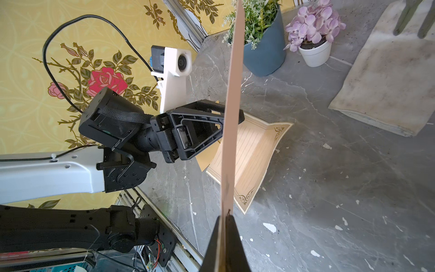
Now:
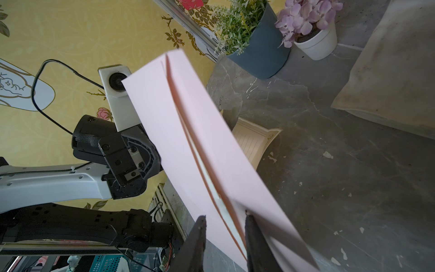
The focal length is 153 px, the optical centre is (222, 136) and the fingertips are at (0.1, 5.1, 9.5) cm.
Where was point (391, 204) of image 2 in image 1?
[377, 181]
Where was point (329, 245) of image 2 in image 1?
[332, 216]
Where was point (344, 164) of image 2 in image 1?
[341, 153]
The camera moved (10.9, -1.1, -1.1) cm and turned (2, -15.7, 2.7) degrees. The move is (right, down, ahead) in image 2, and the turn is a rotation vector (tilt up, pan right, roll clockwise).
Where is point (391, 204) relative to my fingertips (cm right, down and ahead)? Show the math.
Match in image 1: (377, 181)
Lens distortion: small
Without the rotation = (377, 181) rotated by (-2, 15.7, -2.7) degrees = (506, 197)
Parallax in x = 506 − 391 = 115 px
Pixels from centre = 506 − 222 = 284 px
Depth = (focal length × move right − pixels from centre × move ahead) / parallax = (153 × 10.9 − 284 × (-1.1)) / 115 = (1667.7 − (-312.4)) / 115 = 1980.1 / 115 = 17.2 cm
Right of the camera ≈ 19.2 cm
Down from the camera ≈ 7.2 cm
From the fingertips = (right, down, depth) − fingertips = (19.2, 7.2, 17.2) − (0.1, 5.1, 9.5) = (19.1, 2.1, 7.7) cm
Is that point where the fingertips would close? no
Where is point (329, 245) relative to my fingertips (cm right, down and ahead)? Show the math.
Match in image 1: (332, 216)
Lens distortion: small
Without the rotation = (332, 216) rotated by (-2, 15.7, -2.7) degrees = (424, 241)
Parallax in x = 424 − 329 = 95 px
Pixels from centre = 424 − 222 = 202 px
Depth = (focal length × move right − pixels from centre × move ahead) / parallax = (153 × 10.9 − 202 × (-1.1)) / 95 = (1667.7 − (-222.2)) / 95 = 1889.9 / 95 = 19.9 cm
Right of the camera ≈ 13.9 cm
Down from the camera ≈ 13.2 cm
From the fingertips = (right, down, depth) − fingertips = (13.9, 13.2, 19.9) − (0.1, 5.1, 9.5) = (13.8, 8.1, 10.4) cm
Is that point where the fingertips would close? no
